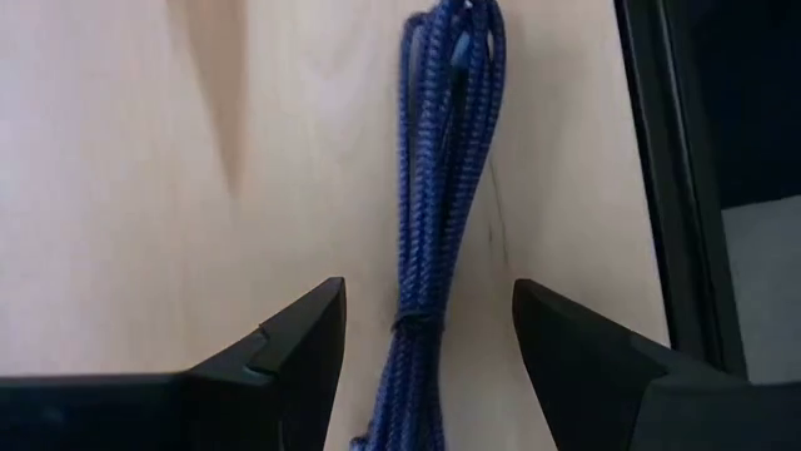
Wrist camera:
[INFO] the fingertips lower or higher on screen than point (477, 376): Higher.
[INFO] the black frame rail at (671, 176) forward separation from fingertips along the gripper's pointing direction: 2.8 centimetres.
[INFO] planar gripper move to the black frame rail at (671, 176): Right: 7.4 centimetres / up: 2.8 centimetres.
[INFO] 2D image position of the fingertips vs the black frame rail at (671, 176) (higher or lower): Lower.
